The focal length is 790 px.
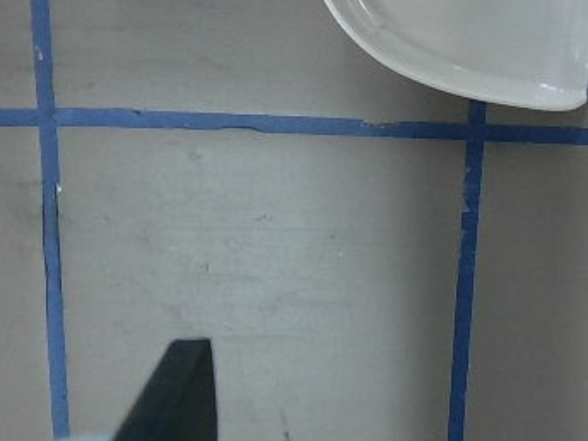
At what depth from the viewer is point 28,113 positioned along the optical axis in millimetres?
446

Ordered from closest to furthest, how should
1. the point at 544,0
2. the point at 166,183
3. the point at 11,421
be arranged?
1. the point at 544,0
2. the point at 166,183
3. the point at 11,421

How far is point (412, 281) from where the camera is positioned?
1.483 feet

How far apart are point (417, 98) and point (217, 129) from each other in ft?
0.366

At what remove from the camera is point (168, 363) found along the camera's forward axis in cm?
13.3

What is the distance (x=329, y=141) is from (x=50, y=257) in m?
0.168

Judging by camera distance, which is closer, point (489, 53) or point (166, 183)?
point (489, 53)

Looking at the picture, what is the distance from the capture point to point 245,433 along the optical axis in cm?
47.6

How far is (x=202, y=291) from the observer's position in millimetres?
461

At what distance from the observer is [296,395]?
1.542ft

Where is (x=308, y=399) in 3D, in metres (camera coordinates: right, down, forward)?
(0.009, 0.104, 0.470)

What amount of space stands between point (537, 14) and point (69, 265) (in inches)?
11.58

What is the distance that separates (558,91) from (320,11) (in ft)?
0.450

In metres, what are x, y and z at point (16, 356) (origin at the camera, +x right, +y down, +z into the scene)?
(-0.155, 0.076, 0.473)

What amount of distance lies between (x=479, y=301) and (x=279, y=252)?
119 mm

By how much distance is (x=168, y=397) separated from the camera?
4.74 inches

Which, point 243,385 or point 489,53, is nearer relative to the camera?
point 489,53

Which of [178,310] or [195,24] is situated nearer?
[195,24]

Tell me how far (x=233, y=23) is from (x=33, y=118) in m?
0.120

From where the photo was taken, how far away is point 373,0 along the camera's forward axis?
1.383ft

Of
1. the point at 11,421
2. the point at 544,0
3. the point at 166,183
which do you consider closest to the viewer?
the point at 544,0

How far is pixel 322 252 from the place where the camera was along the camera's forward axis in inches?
17.81

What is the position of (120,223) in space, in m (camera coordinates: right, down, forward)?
(-0.095, 0.001, 0.455)
